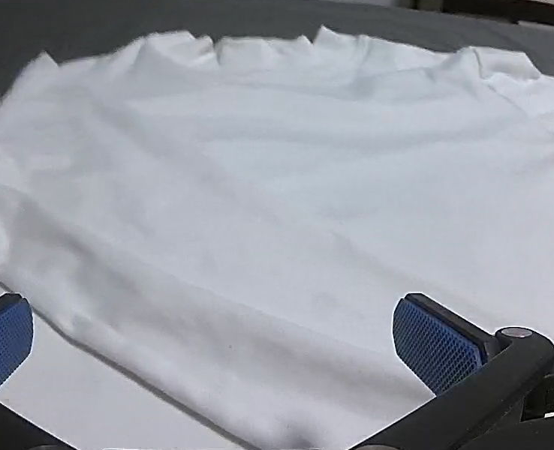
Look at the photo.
Q: Please tell me the depth of the spot at <393, 176> as seen from the camera.
A: I'd estimate 12.9 inches.
Q: Please tell me the depth of the spot at <247, 88> as seen from the camera.
A: I'd estimate 16.4 inches.
Q: Please tell me the depth of the spot at <398, 142> as seen from the camera.
A: I'd estimate 14.2 inches.
Q: Please tell me the depth of the spot at <159, 147> as seen from the camera.
A: I'd estimate 13.3 inches.
